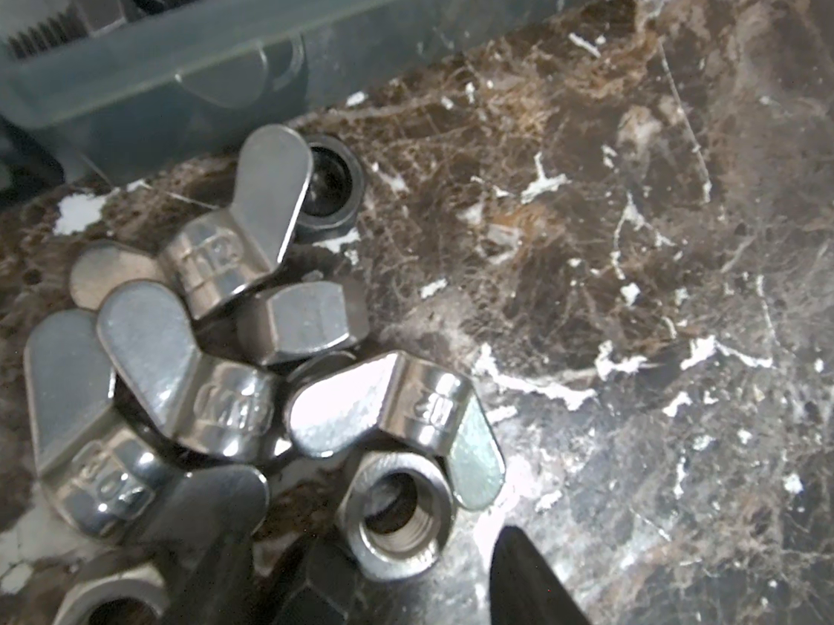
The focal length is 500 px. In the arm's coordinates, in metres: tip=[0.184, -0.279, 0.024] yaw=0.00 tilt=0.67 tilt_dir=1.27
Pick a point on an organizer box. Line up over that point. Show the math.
Organizer box: pixel (202, 55)
Going straight down, the gripper lands at: (356, 552)
Offset right in the picture ≈ -0.030 m
Offset up in the picture ≈ 0.075 m
Picture right, in the arm's axes = (cos(yaw), sin(yaw)) = (cos(0.00), sin(0.00)) = (1.000, 0.000)
Picture up, in the arm's axes = (-sin(yaw), cos(yaw)) = (0.000, 1.000)
Move = offset right * picture right + offset up * picture up = -0.030 * (1.000, 0.000) + 0.075 * (0.000, 1.000) = (-0.030, 0.075) m
New position = tip + move = (0.184, -0.279) + (-0.030, 0.075) = (0.154, -0.204) m
Distance to move = sqrt((-0.030)^2 + 0.075^2) = 0.081 m
Lined up before the move (within 0.02 m)? 0.081 >= 0.02, so no
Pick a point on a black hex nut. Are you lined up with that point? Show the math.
Black hex nut: pixel (310, 602)
Going straight down, the gripper lands at: (356, 552)
Offset right in the picture ≈ -0.010 m
Offset up in the picture ≈ -0.004 m
Picture right, in the arm's axes = (cos(yaw), sin(yaw)) = (cos(0.00), sin(0.00)) = (1.000, 0.000)
Picture up, in the arm's axes = (-sin(yaw), cos(yaw)) = (0.000, 1.000)
Move = offset right * picture right + offset up * picture up = -0.010 * (1.000, 0.000) + (-0.004) * (0.000, 1.000) = (-0.010, -0.004) m
New position = tip + move = (0.184, -0.279) + (-0.010, -0.004) = (0.174, -0.283) m
Distance to move = sqrt((-0.010)^2 + (-0.004)^2) = 0.011 m
Lined up (within 0.02 m)? 0.011 < 0.02, so yes
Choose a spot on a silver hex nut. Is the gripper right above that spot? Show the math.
Silver hex nut: pixel (395, 515)
Going straight down, the gripper lands at: (356, 552)
Offset right in the picture ≈ 0.011 m
Offset up in the picture ≈ 0.004 m
Picture right, in the arm's axes = (cos(yaw), sin(yaw)) = (cos(0.00), sin(0.00)) = (1.000, 0.000)
Picture up, in the arm's axes = (-sin(yaw), cos(yaw)) = (0.000, 1.000)
Move = offset right * picture right + offset up * picture up = 0.011 * (1.000, 0.000) + 0.004 * (0.000, 1.000) = (0.011, 0.004) m
New position = tip + move = (0.184, -0.279) + (0.011, 0.004) = (0.195, -0.275) m
Distance to move = sqrt(0.011^2 + 0.004^2) = 0.012 m
Lined up (within 0.02 m)? 0.012 < 0.02, so yes
